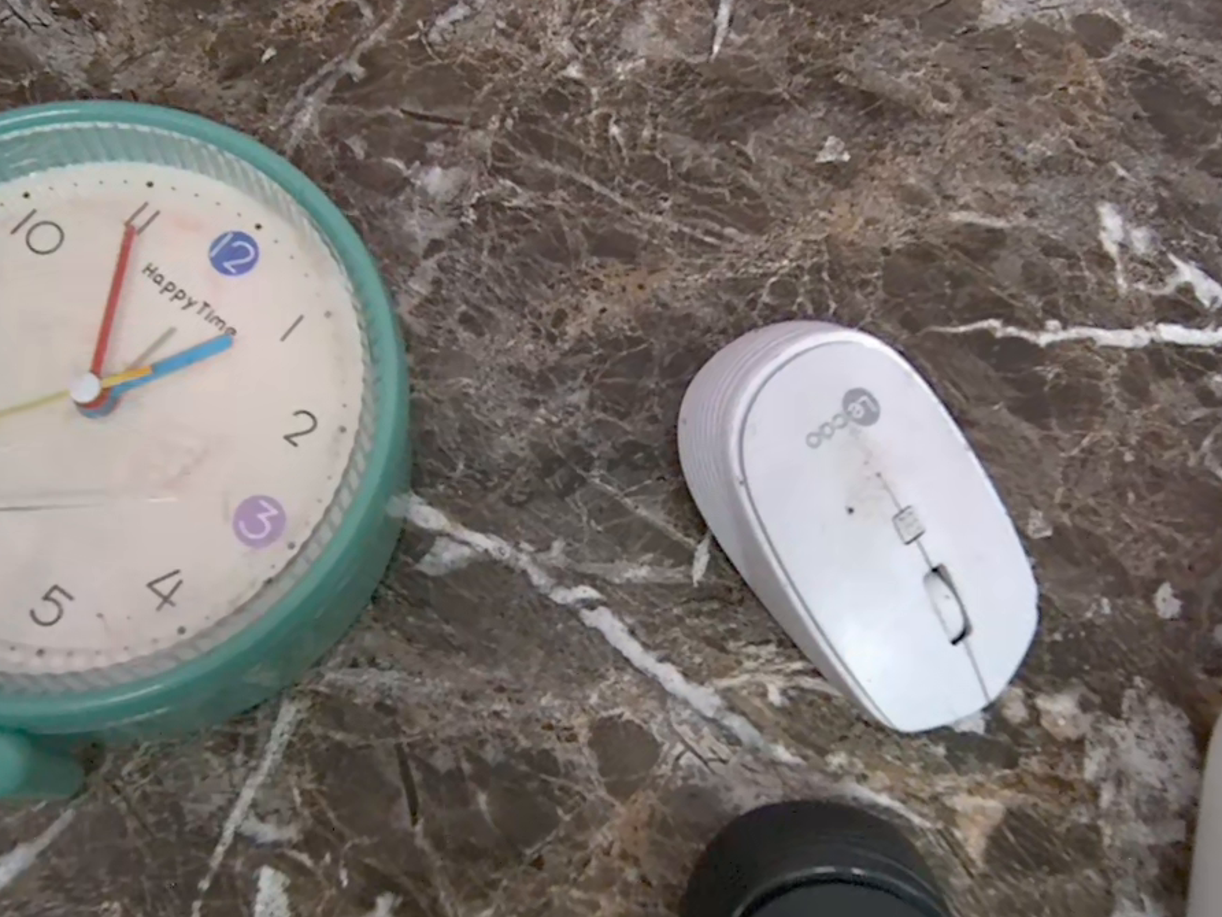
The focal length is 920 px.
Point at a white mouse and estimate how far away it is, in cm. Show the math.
Location: (855, 511)
Opposite edges: (732, 343), (997, 696)
Size in pixels = √((997 - 732)² + (696 - 343)²) = 441 px
Actual size ≈ 9.7 cm
Depth = focal length · actual size / size in pixels = 920 · 9.7 / 441 = 20.2 cm
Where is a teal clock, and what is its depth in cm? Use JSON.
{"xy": [70, 403], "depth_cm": 18.7}
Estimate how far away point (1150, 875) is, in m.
0.217
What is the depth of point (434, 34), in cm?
25.9
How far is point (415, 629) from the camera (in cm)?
21.2
